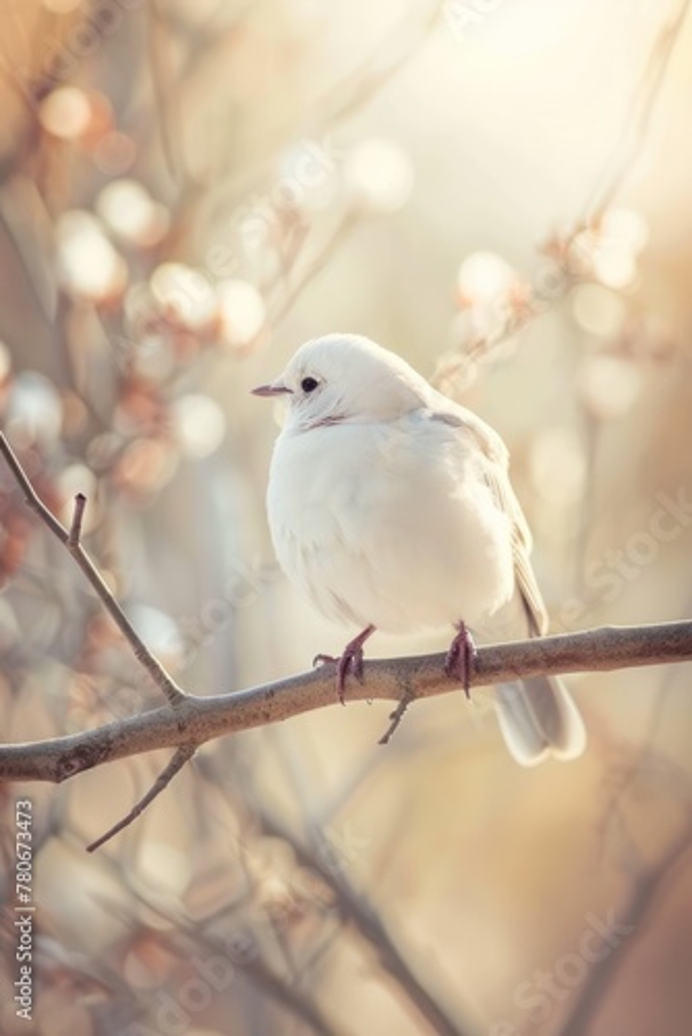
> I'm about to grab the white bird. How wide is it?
0.07 m
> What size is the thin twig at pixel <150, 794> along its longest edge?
0.04 m
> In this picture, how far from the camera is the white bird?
0.54 m
